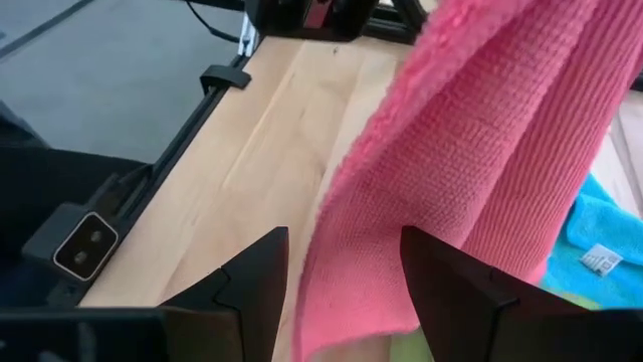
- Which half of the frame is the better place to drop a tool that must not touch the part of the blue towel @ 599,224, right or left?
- Left.
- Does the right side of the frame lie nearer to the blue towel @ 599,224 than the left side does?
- Yes.
